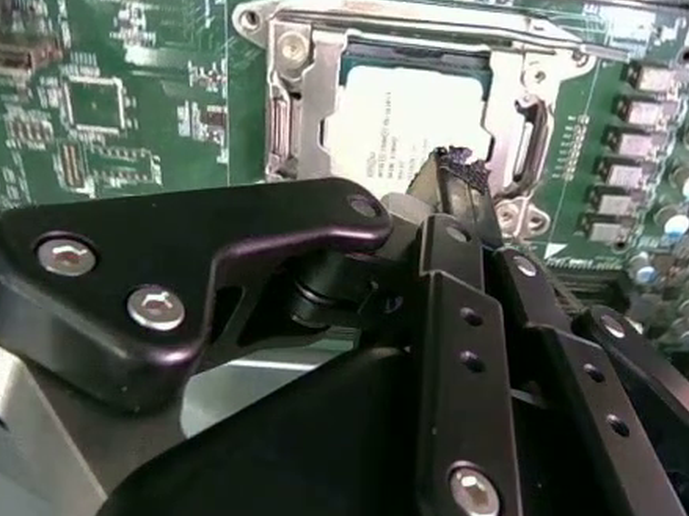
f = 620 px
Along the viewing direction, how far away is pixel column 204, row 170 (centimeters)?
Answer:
19.8 cm
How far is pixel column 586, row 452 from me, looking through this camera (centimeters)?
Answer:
7.8 cm
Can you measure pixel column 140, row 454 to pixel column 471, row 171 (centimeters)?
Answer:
10.8 cm
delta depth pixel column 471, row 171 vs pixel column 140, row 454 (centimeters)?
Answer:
8.3 cm
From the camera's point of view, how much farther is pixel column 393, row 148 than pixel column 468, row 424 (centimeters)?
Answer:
11.0 cm
